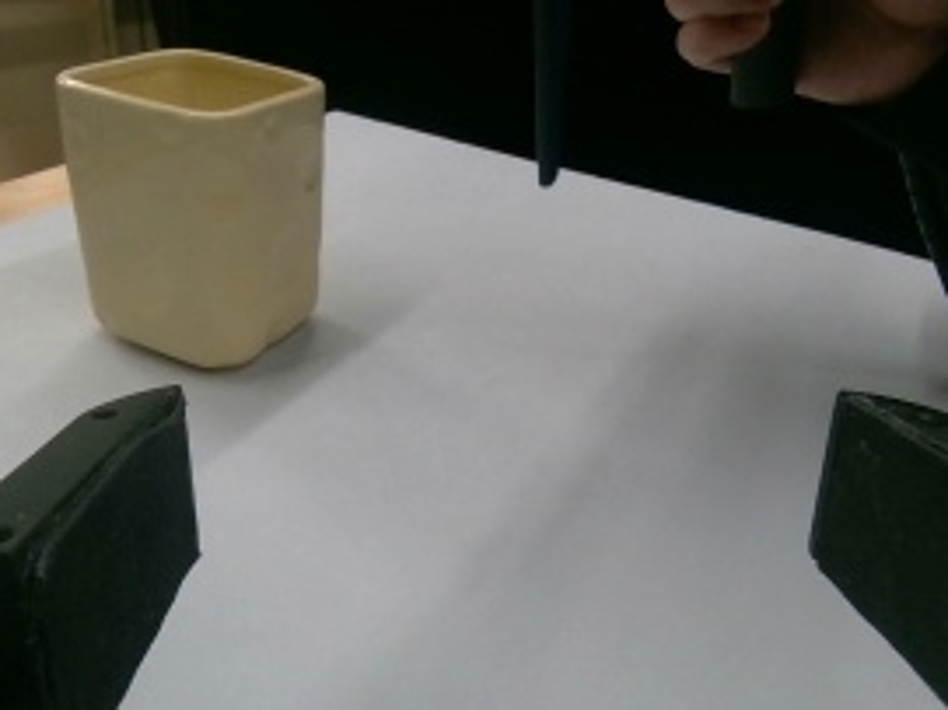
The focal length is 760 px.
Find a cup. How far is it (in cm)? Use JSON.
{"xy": [194, 124], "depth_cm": 26.2}
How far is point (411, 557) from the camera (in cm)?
25.8
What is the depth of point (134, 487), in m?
0.07
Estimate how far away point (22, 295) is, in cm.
36.8
